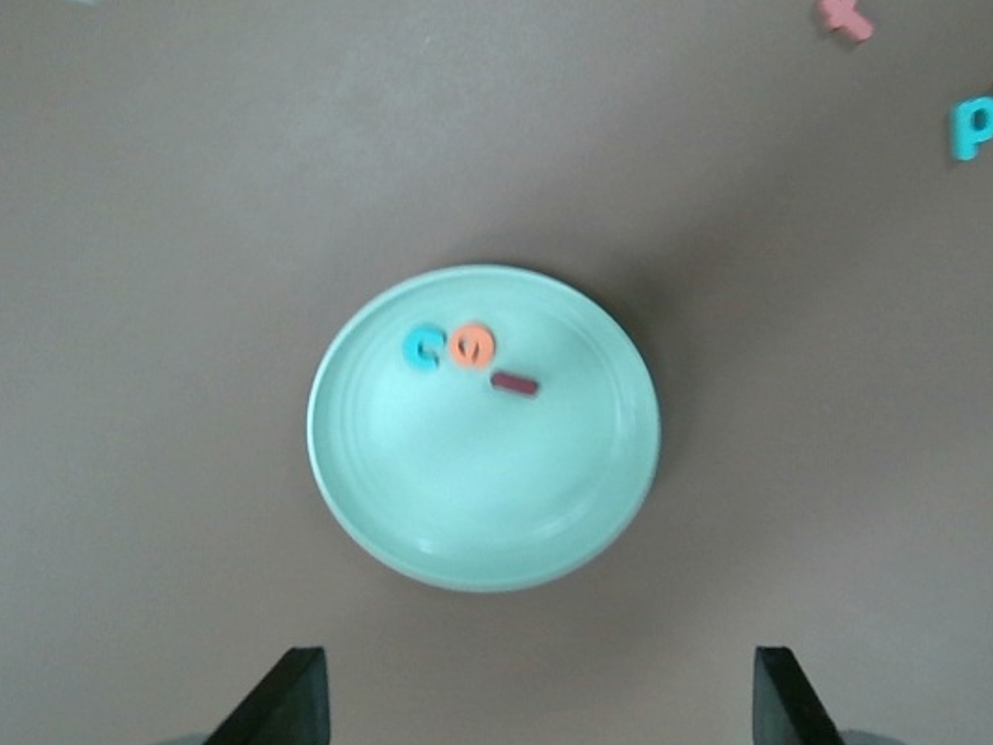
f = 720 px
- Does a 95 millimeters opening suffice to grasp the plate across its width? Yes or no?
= no
